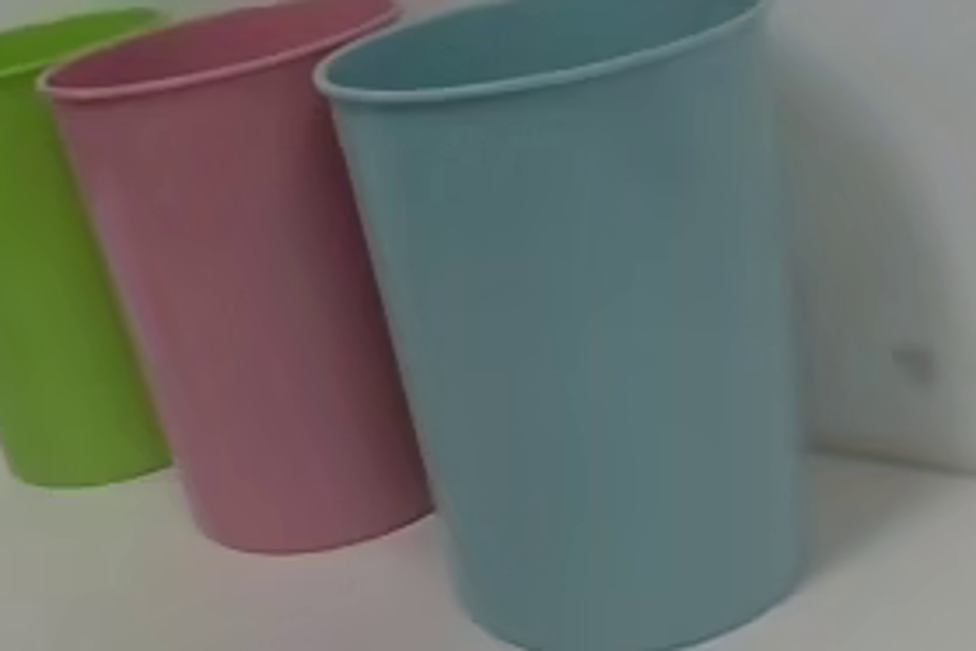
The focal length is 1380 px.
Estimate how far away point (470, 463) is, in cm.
50.6
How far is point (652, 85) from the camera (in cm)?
42.5
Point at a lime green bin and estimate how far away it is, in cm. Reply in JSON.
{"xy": [15, 236], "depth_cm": 68.4}
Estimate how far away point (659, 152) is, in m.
0.435
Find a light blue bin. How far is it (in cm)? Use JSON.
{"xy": [575, 302], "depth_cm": 45.4}
